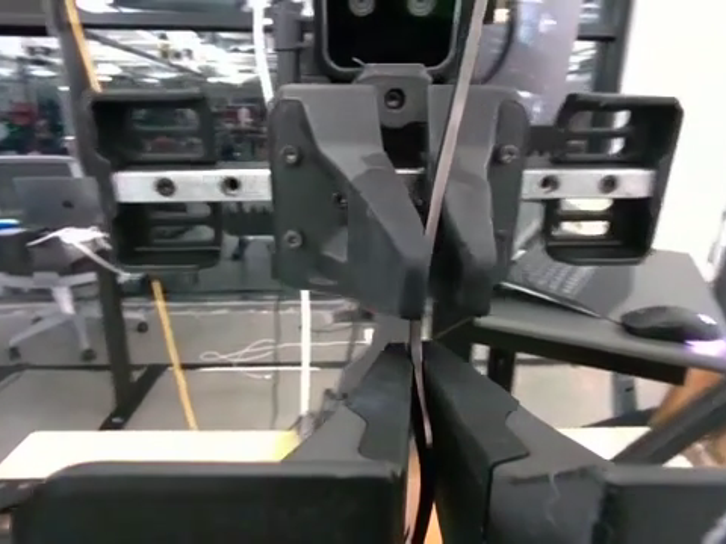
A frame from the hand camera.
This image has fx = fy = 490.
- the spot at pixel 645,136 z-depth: 16 centimetres
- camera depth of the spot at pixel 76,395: 214 centimetres
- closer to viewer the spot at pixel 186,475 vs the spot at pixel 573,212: The spot at pixel 186,475
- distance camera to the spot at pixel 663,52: 286 centimetres
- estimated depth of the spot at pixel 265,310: 305 centimetres
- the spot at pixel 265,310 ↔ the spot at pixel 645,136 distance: 298 centimetres
